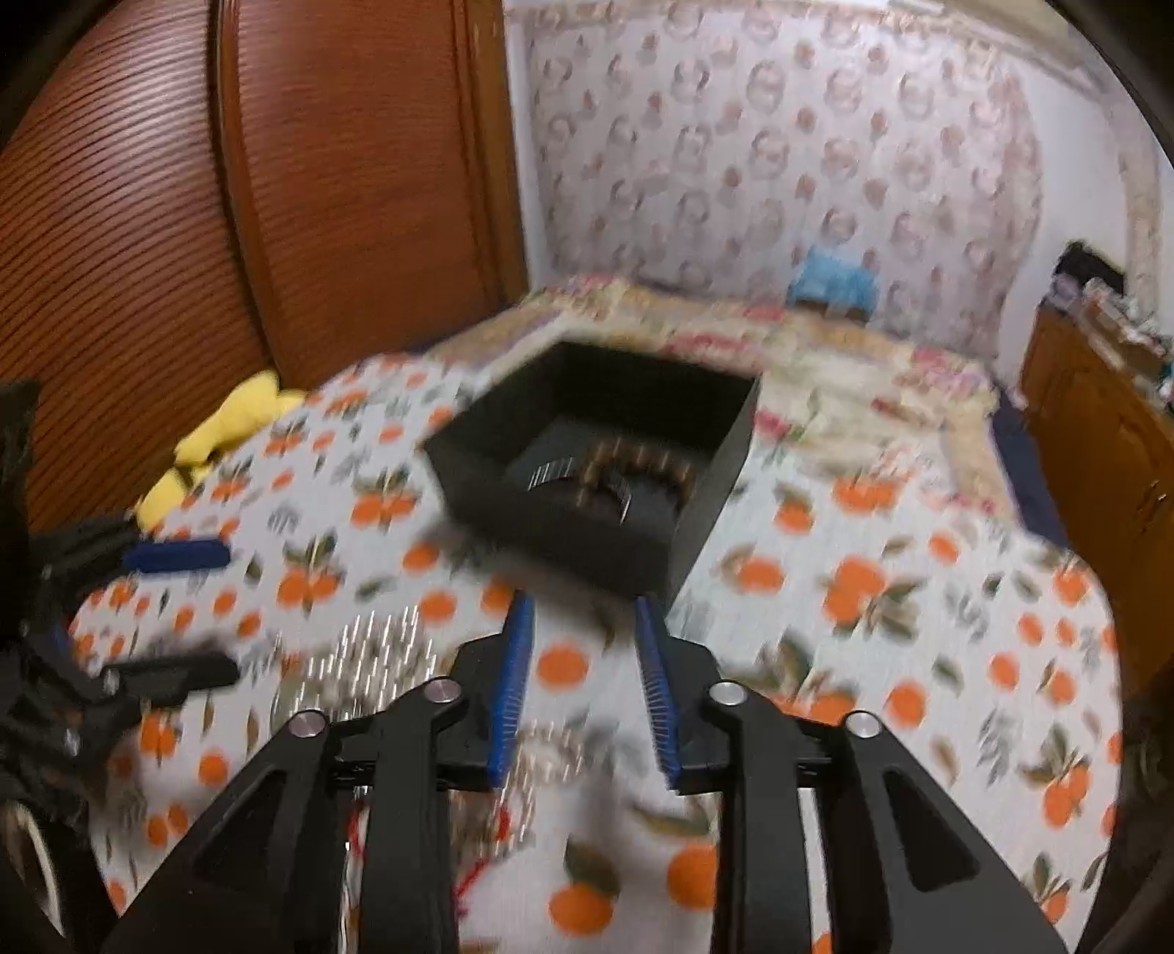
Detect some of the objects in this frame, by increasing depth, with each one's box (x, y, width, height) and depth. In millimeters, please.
1. silver bangle: [527, 457, 105, 66]; 245 mm
2. brown bead bracelet: [588, 437, 108, 72]; 245 mm
3. black box: [423, 341, 336, 264]; 295 mm

